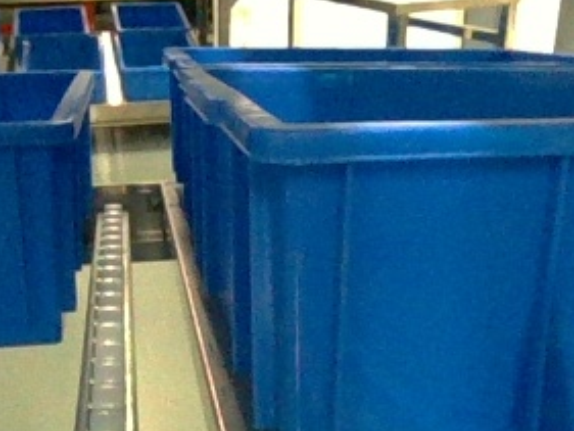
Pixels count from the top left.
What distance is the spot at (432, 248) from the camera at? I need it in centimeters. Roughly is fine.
38 centimeters

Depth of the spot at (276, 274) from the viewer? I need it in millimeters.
378 millimeters

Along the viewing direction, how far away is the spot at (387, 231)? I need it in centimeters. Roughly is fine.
37 centimeters

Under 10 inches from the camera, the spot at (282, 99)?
no

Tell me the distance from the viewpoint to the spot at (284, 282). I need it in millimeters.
371 millimeters

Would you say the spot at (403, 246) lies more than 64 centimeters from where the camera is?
no

